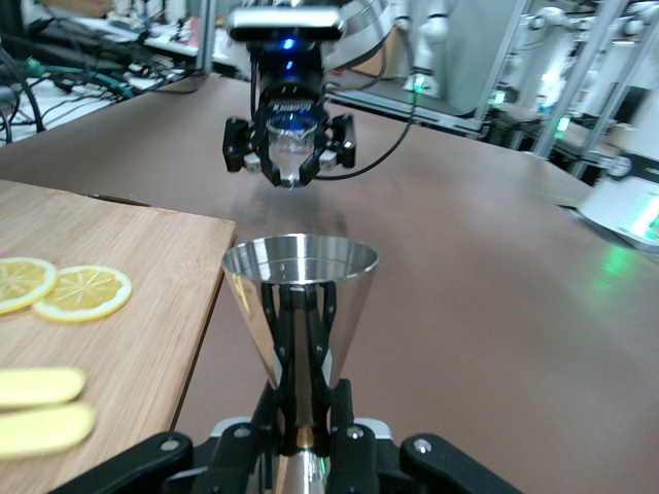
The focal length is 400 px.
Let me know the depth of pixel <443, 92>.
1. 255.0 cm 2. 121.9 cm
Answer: 1.
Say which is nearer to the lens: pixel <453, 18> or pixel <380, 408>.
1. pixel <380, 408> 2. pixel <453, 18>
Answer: 1.
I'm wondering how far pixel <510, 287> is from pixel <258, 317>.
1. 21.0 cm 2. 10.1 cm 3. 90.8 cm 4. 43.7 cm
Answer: 4.
